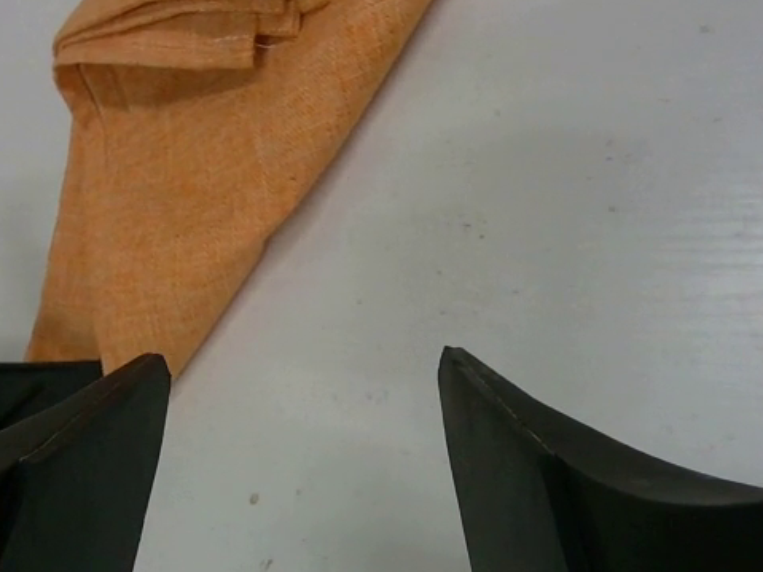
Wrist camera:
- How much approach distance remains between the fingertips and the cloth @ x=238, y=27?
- 17.6 cm.
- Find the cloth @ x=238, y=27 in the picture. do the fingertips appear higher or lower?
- Lower.
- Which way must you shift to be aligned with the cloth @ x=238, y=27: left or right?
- Left.
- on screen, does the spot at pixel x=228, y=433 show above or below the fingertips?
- Below.
